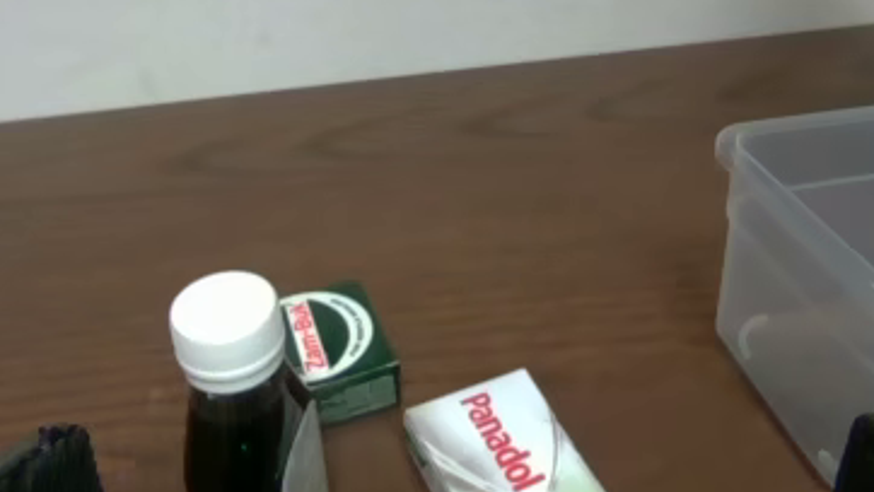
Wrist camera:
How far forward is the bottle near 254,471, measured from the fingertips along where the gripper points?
About 9.1 centimeters
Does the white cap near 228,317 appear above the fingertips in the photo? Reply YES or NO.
YES
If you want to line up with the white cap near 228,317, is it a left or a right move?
Left
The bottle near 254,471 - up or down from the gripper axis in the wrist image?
Down
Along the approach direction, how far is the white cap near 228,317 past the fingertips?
About 9.9 centimeters
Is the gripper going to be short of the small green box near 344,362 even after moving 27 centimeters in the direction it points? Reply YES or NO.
NO
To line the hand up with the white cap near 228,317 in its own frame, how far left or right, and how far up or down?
Left 5.8 centimeters and down 5.1 centimeters
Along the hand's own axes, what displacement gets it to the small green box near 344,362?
Left 4.2 centimeters, down 13.0 centimeters and forward 17.9 centimeters
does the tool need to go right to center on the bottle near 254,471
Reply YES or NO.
NO
